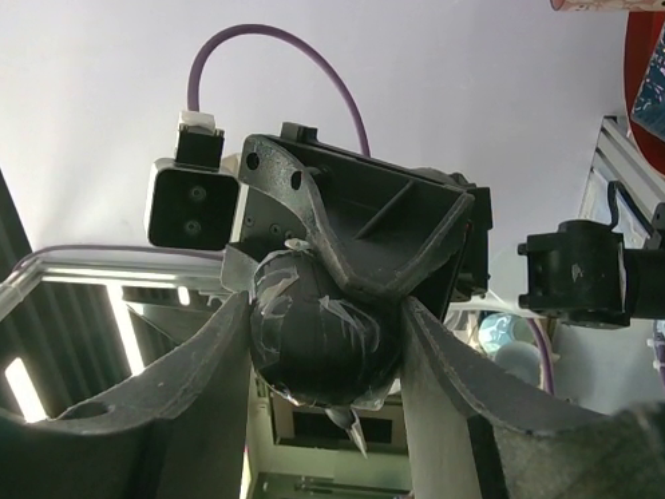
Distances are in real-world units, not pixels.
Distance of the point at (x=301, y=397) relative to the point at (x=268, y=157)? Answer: Estimated: 12.2 cm.
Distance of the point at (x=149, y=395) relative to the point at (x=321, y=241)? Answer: Estimated: 9.3 cm.
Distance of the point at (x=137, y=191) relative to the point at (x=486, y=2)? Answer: Estimated: 59.6 cm.
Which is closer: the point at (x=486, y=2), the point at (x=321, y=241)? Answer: the point at (x=321, y=241)
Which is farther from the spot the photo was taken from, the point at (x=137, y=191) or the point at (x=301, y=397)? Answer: My answer is the point at (x=137, y=191).
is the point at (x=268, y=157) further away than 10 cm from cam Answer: yep
